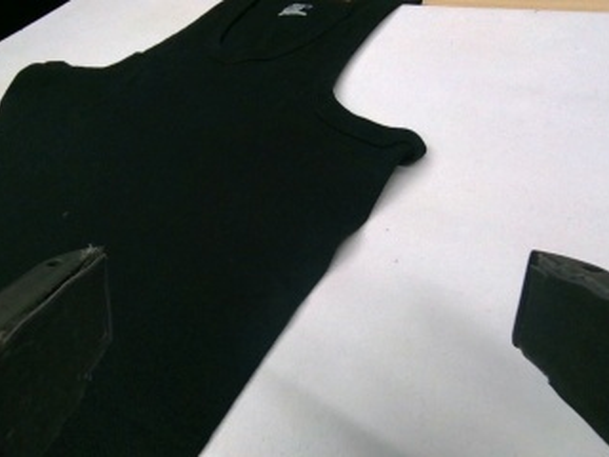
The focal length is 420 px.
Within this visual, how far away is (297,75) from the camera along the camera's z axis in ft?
1.04

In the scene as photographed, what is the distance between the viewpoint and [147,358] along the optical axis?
177 millimetres

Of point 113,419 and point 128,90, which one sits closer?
point 113,419

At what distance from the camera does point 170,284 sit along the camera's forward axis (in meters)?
0.20

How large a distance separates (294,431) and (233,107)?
0.23 meters

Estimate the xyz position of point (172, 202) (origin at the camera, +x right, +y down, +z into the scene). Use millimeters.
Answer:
(-80, -15, 244)

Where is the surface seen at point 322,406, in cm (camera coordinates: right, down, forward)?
(0.7, 6.7, 15.7)

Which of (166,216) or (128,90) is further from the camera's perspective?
(128,90)

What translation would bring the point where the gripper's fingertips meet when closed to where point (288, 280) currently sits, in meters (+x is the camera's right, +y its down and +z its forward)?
(-0.007, 0.018, 0.083)

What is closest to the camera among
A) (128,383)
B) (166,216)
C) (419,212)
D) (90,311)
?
(90,311)

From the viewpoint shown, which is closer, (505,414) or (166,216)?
(505,414)

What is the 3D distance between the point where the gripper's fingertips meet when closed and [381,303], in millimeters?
81

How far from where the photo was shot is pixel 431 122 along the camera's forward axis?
0.26 meters

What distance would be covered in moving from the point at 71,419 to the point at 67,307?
0.13 m

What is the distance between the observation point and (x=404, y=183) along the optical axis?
0.23m

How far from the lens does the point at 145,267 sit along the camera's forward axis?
0.21m

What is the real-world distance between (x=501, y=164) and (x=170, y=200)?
18.6 cm

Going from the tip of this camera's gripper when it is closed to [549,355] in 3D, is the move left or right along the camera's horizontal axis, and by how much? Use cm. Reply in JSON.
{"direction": "right", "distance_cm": 5.0}

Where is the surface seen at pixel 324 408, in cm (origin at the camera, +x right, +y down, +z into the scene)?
(0.7, 6.8, 15.7)

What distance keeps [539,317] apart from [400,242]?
113 mm

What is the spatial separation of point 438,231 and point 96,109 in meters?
0.30

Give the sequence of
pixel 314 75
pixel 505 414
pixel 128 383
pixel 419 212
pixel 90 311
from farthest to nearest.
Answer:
1. pixel 314 75
2. pixel 419 212
3. pixel 128 383
4. pixel 505 414
5. pixel 90 311

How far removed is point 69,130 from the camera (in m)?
0.32

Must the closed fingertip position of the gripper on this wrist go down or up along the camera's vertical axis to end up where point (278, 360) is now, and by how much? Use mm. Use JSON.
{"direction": "down", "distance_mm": 48}

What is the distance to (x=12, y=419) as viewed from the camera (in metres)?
0.06

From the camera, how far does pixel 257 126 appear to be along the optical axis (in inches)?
11.12

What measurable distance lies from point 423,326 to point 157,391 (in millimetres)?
113
